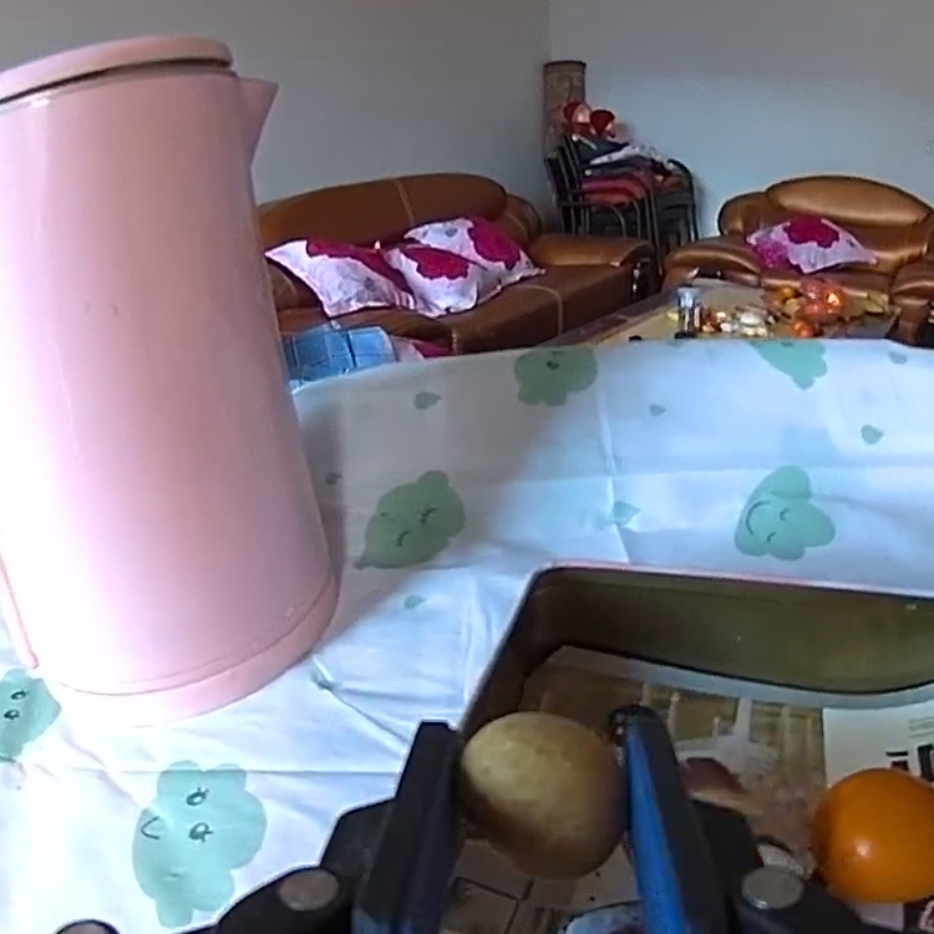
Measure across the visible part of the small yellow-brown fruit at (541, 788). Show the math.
Actual span ≈ 2.5 cm
Endpoints: (541, 712), (541, 877)
Apparent span = 877 - 712 = 165 px
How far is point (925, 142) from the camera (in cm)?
332.4
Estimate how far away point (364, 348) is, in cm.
149.4
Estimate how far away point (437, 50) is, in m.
3.20
